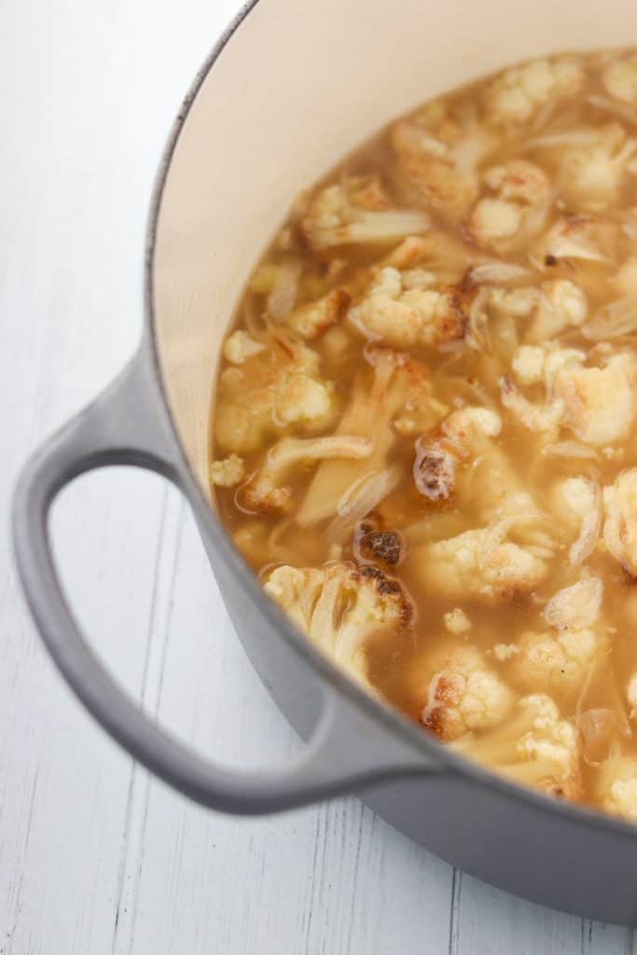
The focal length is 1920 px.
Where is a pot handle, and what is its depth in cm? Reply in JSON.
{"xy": [102, 694], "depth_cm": 39.9}
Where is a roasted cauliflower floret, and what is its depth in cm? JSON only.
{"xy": [372, 424], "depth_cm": 51.5}
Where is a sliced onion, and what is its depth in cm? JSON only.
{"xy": [588, 529], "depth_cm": 50.0}
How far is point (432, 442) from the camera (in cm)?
51.2
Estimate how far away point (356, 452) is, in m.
0.511
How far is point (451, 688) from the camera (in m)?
0.482
